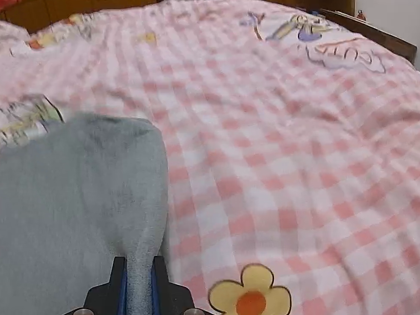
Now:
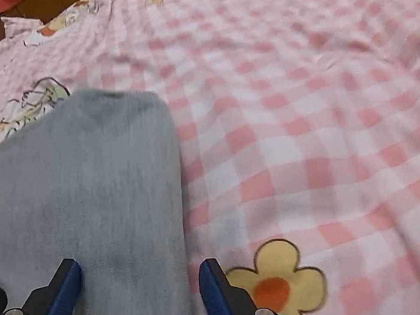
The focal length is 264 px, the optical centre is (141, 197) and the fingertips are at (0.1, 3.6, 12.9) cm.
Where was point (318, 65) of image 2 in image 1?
[292, 131]
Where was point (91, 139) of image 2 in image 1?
[92, 159]
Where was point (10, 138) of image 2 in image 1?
[9, 149]
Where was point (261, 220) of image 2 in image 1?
[244, 250]
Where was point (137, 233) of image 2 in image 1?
[133, 249]
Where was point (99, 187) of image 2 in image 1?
[98, 206]
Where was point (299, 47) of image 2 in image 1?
[277, 112]
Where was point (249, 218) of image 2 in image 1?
[234, 247]
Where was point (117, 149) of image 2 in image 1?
[116, 172]
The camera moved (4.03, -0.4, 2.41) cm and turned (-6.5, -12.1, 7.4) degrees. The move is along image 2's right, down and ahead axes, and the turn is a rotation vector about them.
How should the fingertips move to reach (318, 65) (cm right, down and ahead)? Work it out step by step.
In image 1: (292, 131)
Lens distortion: too large to triangulate
Depth ≈ 16.7 cm
Right of the camera ≈ 15.2 cm
Down from the camera ≈ -11.2 cm
From the fingertips = (right, down, depth) - fingertips = (15.2, -11.2, 16.7) - (0.1, 3.6, 12.9) = (15.1, -14.8, 3.8) cm
Between the fingers? no
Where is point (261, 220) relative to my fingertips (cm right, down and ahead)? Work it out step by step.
In image 1: (244, 250)
Lens distortion: noticeable, but triangulation still works here
Without the rotation = (244, 250) rotated by (6.5, 12.1, -7.4) degrees = (318, 205)
Parallax in x = 318 - 261 = 57 px
Pixels from centre = 318 - 141 = 177 px
Depth = (focal length * move right - pixels from centre * move ahead) / parallax = (264 * 4.03 - 177 * 2.41) / 57 = (1063.92 - 426.57) / 57 = 637.35 / 57 = 11.2 cm
Right of the camera ≈ 5.5 cm
Down from the camera ≈ 1.1 cm
From the fingertips = (right, down, depth) - fingertips = (5.5, 1.1, 11.2) - (0.1, 3.6, 12.9) = (5.4, -2.5, -1.7) cm
Between the fingers? no
